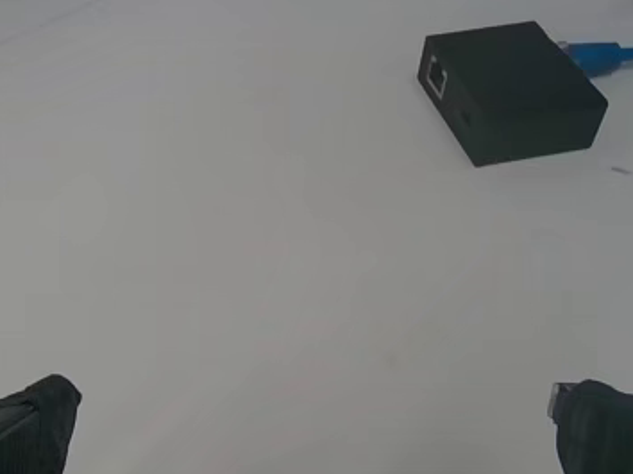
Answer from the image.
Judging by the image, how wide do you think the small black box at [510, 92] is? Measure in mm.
Best guess: 51mm.

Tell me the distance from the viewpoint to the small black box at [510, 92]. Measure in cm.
The depth is 23.6cm.

